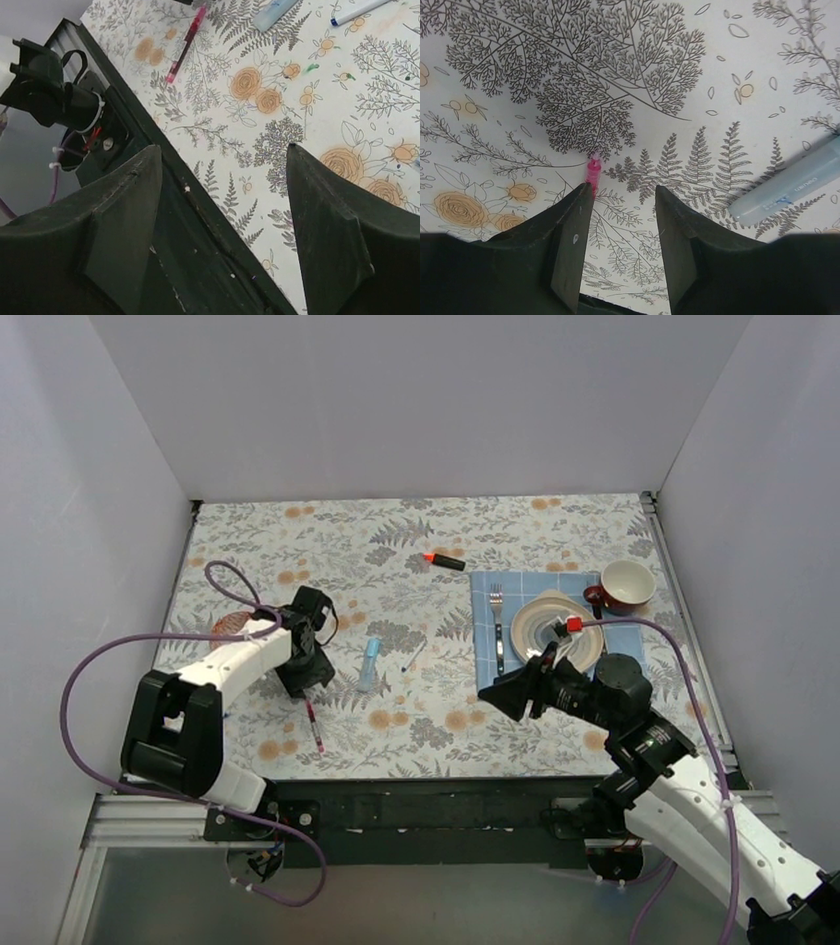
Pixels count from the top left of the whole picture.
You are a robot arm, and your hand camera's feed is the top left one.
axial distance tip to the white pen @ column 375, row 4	21 cm
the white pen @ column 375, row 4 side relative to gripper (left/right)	Right
